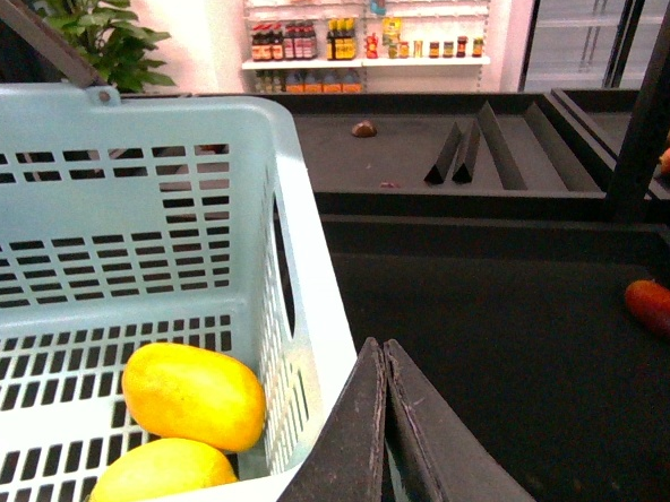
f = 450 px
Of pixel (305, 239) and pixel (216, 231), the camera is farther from pixel (216, 231).
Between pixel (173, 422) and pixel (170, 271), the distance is 132 millimetres.
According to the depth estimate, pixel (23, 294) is 384 millimetres from the camera.
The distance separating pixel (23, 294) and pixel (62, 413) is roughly 109 millimetres.
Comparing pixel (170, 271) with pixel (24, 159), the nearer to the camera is pixel (24, 159).
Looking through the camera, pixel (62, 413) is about 352 millimetres away.
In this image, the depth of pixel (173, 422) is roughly 315 millimetres.
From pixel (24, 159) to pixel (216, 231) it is 144 millimetres.
